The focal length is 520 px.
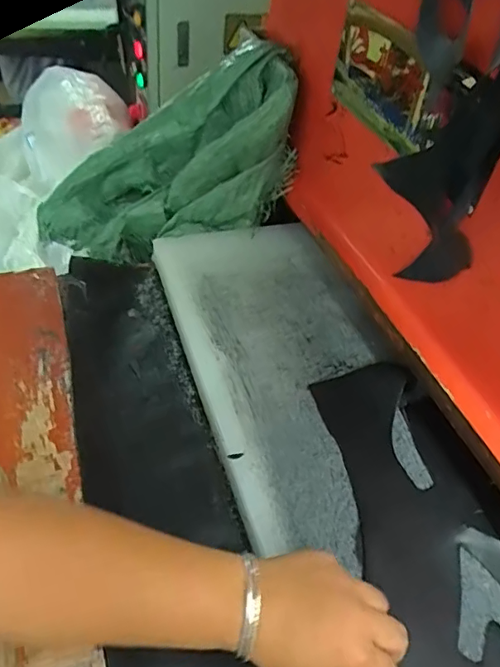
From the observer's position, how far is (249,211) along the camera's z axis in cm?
74.8

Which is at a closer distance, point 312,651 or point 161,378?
point 312,651

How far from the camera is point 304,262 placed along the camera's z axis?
0.71 metres

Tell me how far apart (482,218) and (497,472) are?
8.88 inches

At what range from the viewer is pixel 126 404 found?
1.845 feet

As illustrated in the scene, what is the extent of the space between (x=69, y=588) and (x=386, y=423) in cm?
35.1

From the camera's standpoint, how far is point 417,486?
1.648ft

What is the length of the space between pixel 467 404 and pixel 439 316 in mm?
89

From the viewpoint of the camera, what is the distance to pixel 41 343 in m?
0.57

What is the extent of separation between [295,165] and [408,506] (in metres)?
0.48

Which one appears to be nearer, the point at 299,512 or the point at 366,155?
the point at 299,512

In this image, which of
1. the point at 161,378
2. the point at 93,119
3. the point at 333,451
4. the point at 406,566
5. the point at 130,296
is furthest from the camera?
the point at 93,119

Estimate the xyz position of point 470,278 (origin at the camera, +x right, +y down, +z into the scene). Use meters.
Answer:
(0.205, -0.051, 0.481)

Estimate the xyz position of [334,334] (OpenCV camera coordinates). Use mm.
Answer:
(103, 2, 629)

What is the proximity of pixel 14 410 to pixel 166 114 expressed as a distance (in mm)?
429

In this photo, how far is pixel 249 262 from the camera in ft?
2.31

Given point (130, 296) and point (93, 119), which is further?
point (93, 119)

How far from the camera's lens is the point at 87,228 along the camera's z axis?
759 millimetres

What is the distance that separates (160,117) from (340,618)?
2.055ft

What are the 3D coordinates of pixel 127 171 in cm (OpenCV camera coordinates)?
(-17.5, -23.1, 74.1)

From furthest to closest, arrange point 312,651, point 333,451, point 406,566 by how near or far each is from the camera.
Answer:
point 333,451, point 406,566, point 312,651

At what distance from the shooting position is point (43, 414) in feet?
1.71

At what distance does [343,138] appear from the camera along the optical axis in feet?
2.07
